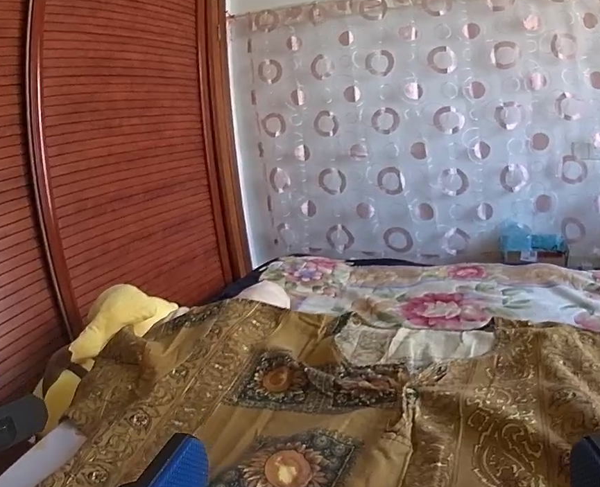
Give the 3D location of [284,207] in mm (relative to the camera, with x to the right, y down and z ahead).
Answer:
(-84, -191, 2286)

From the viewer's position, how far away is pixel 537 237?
171.6 centimetres

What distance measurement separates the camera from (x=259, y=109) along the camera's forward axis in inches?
86.61

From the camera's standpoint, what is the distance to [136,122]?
1.07m

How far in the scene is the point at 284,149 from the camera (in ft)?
7.24

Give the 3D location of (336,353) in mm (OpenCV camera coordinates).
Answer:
(34, 103, 395)

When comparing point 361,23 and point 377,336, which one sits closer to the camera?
point 377,336

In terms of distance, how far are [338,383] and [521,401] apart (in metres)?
0.15

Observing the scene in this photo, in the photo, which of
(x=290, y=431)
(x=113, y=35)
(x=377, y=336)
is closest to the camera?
(x=290, y=431)

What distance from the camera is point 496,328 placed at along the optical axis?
0.40 meters

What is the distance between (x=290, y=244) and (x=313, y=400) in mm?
2001

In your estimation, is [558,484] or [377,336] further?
[377,336]

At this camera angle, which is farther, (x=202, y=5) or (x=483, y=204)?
(x=483, y=204)

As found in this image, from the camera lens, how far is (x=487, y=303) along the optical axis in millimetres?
1090

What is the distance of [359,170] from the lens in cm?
207.9

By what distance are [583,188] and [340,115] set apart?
119.9 cm

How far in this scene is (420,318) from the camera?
1.07m

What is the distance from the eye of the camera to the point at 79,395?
0.38 metres

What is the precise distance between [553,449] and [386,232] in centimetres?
191.7

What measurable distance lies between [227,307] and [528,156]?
1.75 metres

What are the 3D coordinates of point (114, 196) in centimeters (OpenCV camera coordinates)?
(-46.9, -13.1, 100.8)

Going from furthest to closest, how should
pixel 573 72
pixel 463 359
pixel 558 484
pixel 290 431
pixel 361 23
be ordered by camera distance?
1. pixel 361 23
2. pixel 573 72
3. pixel 463 359
4. pixel 290 431
5. pixel 558 484

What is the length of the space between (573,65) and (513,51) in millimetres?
279
